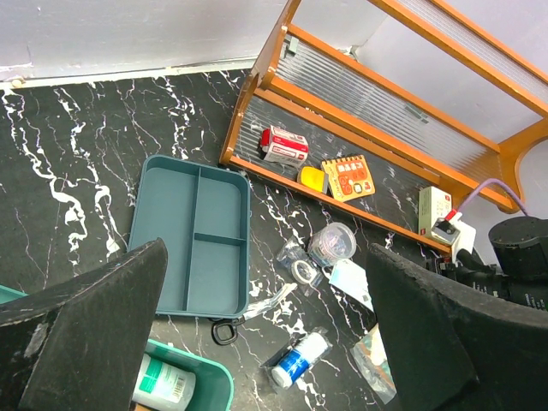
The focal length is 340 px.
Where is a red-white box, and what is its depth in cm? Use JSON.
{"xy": [284, 147], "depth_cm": 56.3}
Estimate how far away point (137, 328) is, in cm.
11.9
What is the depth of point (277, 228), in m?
0.54
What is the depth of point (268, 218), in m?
0.54
